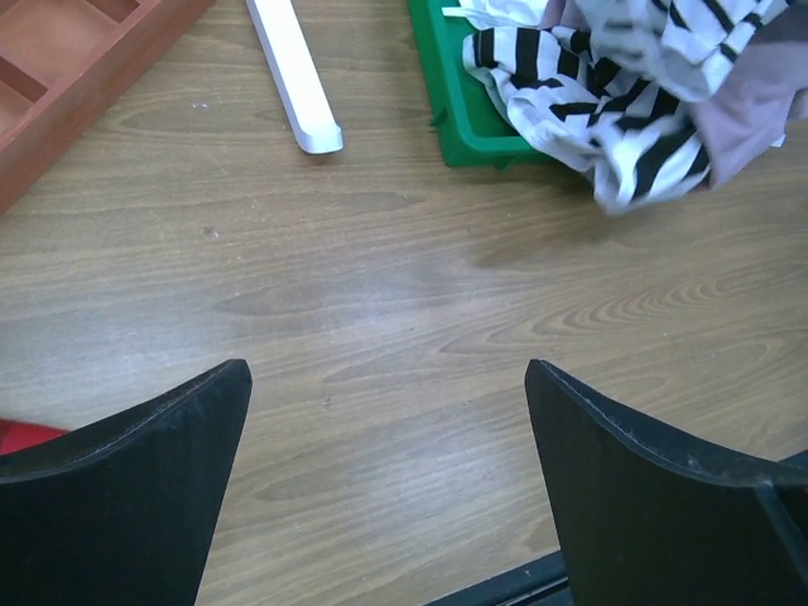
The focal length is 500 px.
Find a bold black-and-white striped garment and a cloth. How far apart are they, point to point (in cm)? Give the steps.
Bold black-and-white striped garment: pixel (615, 126), depth ≈ 37.9 cm
Cloth: pixel (764, 94), depth ≈ 38.1 cm
Offset across the image ≈ 12.1 cm
Depth offset = 38.1 − 37.9 = 0.2 cm
Distance = √(offset across the image² + depth offset²) = √(12.1² + 0.2²) = 12.1 cm
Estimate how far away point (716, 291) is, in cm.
52.6
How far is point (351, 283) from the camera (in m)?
0.393
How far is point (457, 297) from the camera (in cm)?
42.2
